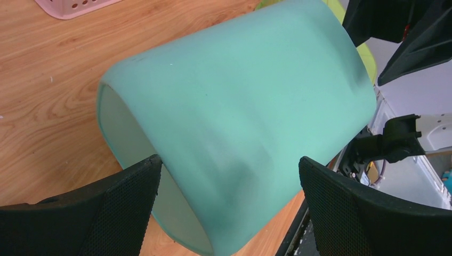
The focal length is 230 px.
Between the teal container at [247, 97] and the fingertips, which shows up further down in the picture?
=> the fingertips
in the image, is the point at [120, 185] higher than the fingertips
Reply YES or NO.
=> NO
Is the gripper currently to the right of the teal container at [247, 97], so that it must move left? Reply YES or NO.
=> NO
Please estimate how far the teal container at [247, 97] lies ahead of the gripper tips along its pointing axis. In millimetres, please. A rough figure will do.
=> 49 millimeters
